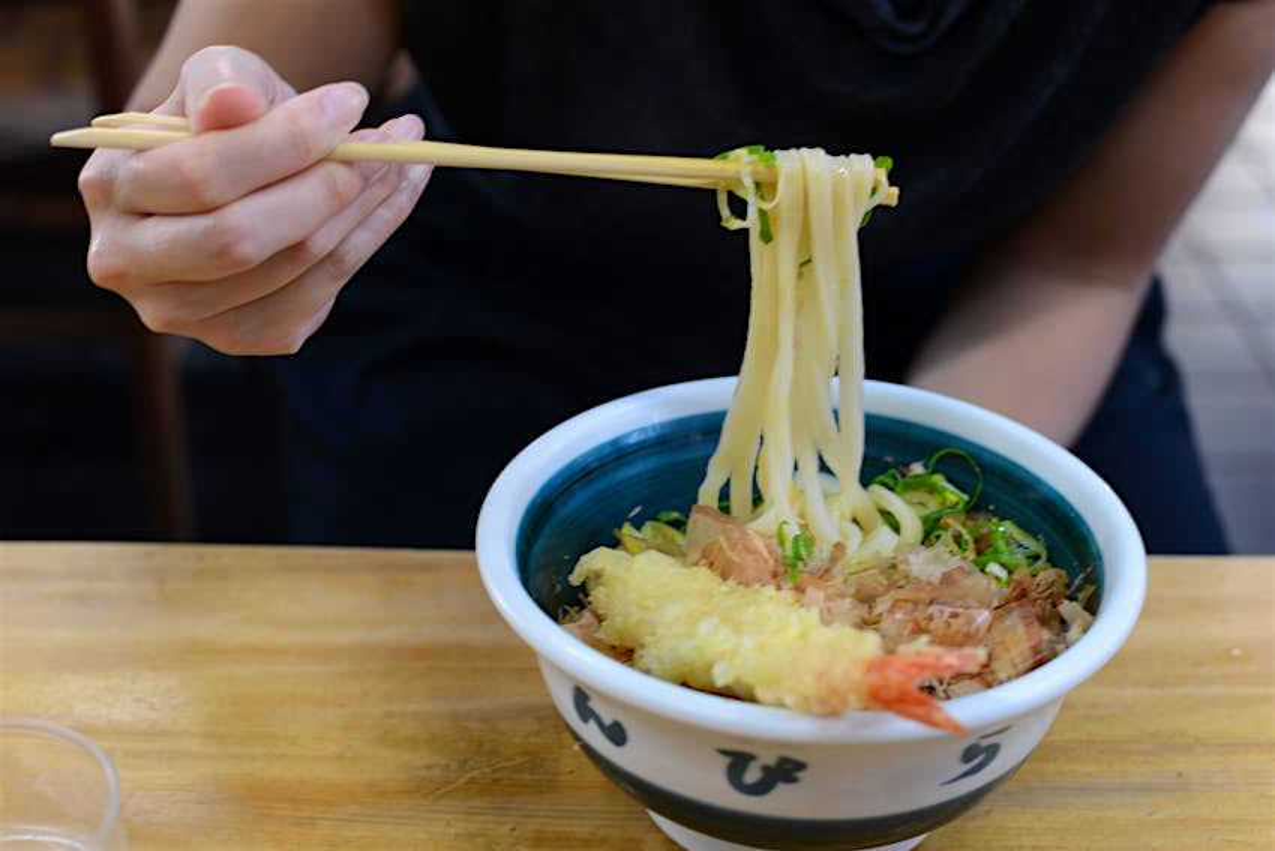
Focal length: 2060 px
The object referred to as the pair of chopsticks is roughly 23 cm long.
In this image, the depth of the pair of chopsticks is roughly 55 cm.
